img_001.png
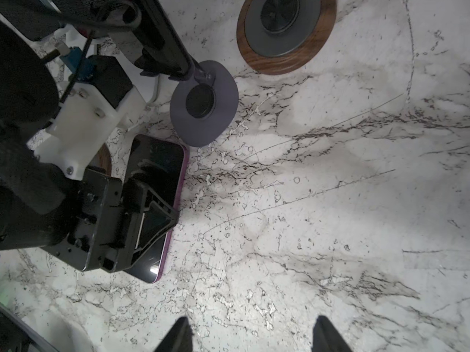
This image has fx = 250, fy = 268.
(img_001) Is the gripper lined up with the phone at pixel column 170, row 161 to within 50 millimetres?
no
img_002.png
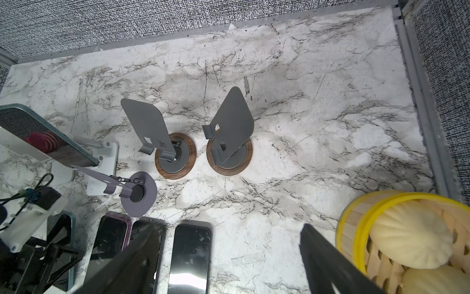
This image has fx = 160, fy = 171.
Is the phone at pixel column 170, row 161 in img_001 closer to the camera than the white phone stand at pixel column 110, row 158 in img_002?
yes
